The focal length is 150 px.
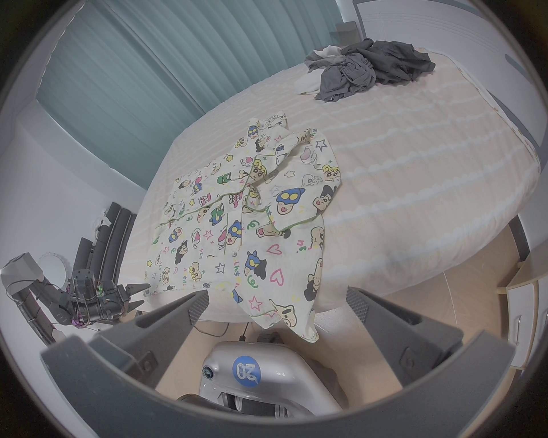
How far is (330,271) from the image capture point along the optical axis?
0.638 ft

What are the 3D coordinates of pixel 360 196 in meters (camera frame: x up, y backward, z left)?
(0.037, -0.218, -0.141)

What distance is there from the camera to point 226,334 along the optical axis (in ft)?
2.033

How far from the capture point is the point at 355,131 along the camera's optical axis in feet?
0.923

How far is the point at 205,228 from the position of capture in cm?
33.0

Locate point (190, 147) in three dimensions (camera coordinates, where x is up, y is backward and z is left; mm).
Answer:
(428, -756, 497)

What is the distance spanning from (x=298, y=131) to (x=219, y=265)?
1.244 ft

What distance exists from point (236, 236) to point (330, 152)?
0.838ft

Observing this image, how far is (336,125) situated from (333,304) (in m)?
0.390

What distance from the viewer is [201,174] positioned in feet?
1.554

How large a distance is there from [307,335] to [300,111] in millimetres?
569

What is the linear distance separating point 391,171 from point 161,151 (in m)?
2.295

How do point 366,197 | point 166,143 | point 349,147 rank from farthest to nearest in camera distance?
point 166,143 → point 349,147 → point 366,197

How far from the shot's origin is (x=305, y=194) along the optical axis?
0.760ft

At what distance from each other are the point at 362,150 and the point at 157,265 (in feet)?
2.007

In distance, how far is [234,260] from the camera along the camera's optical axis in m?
0.259

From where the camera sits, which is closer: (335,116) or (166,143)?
(335,116)

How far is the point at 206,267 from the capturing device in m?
0.285

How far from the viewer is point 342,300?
195 mm

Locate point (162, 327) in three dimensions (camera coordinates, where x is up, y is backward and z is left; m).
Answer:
(-0.045, -0.044, 0.046)

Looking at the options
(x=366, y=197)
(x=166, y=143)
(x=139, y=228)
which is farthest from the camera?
(x=166, y=143)

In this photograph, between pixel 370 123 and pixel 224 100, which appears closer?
pixel 370 123

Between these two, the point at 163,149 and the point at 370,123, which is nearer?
the point at 370,123
